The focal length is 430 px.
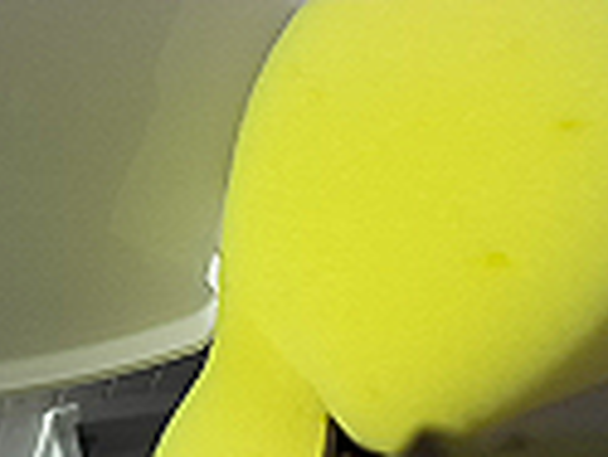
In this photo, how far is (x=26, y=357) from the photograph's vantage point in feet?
0.72

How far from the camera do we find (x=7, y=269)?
0.644ft

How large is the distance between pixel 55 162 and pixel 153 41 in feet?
0.22

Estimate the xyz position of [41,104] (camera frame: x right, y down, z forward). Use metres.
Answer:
(-0.107, -0.051, 0.170)

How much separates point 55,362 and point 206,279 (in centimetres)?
9.1

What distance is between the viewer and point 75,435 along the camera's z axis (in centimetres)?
69.5

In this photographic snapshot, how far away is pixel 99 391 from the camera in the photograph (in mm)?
748

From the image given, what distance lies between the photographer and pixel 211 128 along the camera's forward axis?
0.678 feet

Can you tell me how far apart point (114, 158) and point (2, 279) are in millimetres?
80

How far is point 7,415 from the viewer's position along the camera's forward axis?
0.66m

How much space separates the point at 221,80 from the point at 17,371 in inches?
7.22

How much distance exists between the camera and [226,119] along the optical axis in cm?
20.8

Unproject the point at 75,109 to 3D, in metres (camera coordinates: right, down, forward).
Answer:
(-0.096, -0.050, 0.177)

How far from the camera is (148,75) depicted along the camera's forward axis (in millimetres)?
183

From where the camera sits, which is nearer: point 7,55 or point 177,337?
point 7,55

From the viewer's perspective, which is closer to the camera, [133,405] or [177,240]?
[177,240]

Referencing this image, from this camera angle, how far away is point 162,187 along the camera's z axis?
21.0cm

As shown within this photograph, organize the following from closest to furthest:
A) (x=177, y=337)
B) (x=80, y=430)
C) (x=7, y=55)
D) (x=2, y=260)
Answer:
(x=7, y=55) < (x=2, y=260) < (x=177, y=337) < (x=80, y=430)

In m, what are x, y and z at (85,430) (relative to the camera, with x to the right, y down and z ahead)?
(-0.382, 0.353, 0.726)

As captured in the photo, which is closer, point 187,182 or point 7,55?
point 7,55

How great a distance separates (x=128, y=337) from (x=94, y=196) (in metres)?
0.09

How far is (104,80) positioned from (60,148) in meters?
0.04

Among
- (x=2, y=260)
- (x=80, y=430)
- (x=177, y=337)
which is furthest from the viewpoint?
(x=80, y=430)
